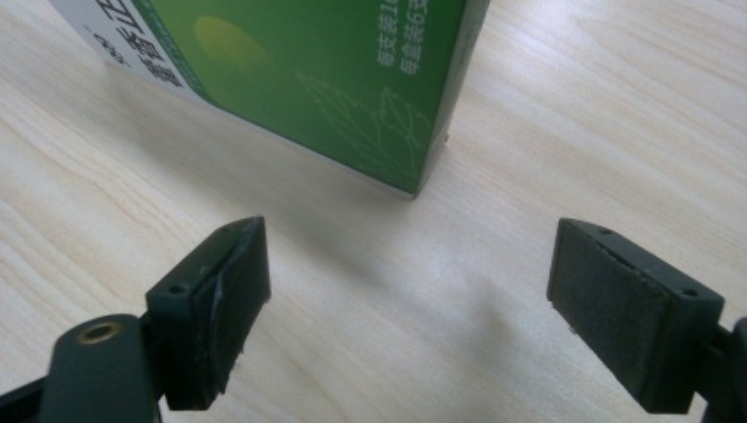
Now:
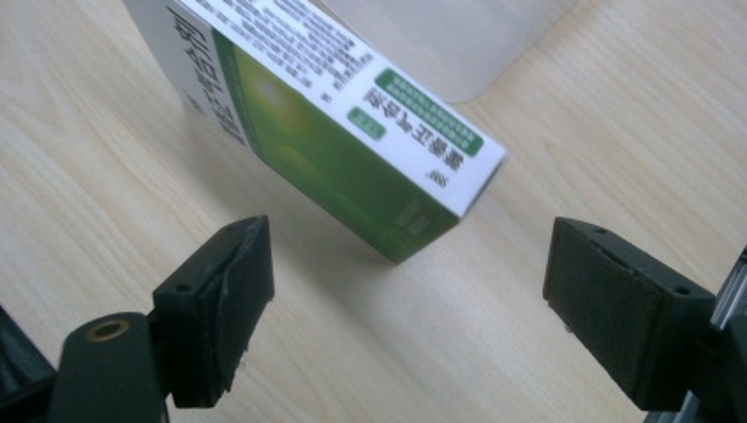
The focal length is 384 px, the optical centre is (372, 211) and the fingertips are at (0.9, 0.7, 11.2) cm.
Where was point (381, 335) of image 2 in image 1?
[409, 295]
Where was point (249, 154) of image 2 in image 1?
[193, 100]
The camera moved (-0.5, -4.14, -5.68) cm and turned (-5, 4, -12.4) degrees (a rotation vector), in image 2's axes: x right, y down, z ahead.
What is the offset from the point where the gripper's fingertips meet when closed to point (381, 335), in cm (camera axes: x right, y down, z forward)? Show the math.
Same point in image 1: (409, 295)
Lens distortion: small
Without the rotation = (409, 295) rotated by (5, -4, 12.4) degrees = (367, 263)
Shift in y = 263 − 335 = -72 px
Pixels from centre = 263 − 211 = 52 px
Depth = (focal length × move down − pixels from centre × move ahead) ÷ shift = (384 × (-4.14) − 52 × (-5.68)) ÷ (-72) = (-1589.76 − (-295.36)) ÷ (-72) = -1294.4 ÷ (-72) = 18.0 cm
Right of the camera = (x − centre x) × depth ÷ focal length = (381 − 372) × 18.0 ÷ 384 = 0.4 cm
Down from the camera = (y − centre y) × depth ÷ focal length = (335 − 211) × 18.0 ÷ 384 = 5.8 cm
From the fingertips = (right, down, depth) − fingertips = (0.4, 5.8, 18.0) − (0.9, 0.7, 11.2) = (-0.5, 5.1, 6.8) cm
Would the fingertips close on that exact spot? no
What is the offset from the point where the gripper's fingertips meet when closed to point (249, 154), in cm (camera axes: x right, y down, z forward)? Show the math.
Same point in image 1: (193, 100)
Lens distortion: small
Without the rotation = (193, 100) rotated by (5, -4, 12.4) degrees = (187, 16)
Shift in y = 16 − 154 = -138 px
Pixels from centre = 16 − 211 = -195 px
Depth = (focal length × move down − pixels from centre × move ahead) ÷ shift = (384 × (-4.14) − (-195) × (-5.68)) ÷ (-138) = (-1589.76 − 1107.6) ÷ (-138) = -2697.36 ÷ (-138) = 19.5 cm
Right of the camera = (x − centre x) × depth ÷ focal length = (249 − 372) × 19.5 ÷ 384 = -6.2 cm
Down from the camera = (y − centre y) × depth ÷ focal length = (154 − 211) × 19.5 ÷ 384 = -2.9 cm
From the fingertips = (right, down, depth) − fingertips = (-6.2, -2.9, 19.5) − (0.9, 0.7, 11.2) = (-7.1, -3.6, 8.3) cm
Would the fingertips close on that exact spot? no
